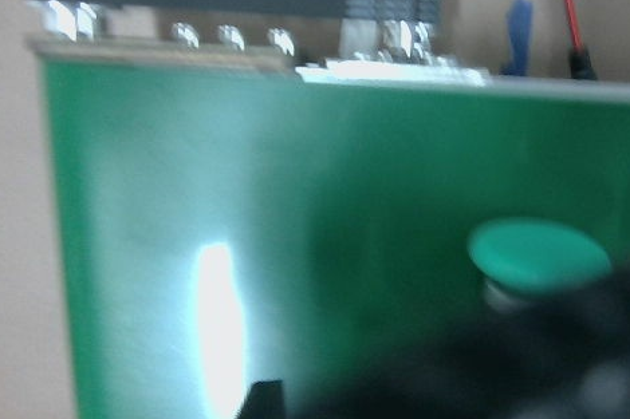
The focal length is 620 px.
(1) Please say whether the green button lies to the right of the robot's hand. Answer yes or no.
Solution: yes
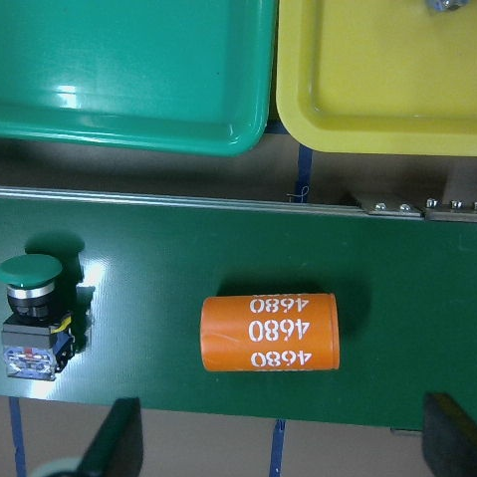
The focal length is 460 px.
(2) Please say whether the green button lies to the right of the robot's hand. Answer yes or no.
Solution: no
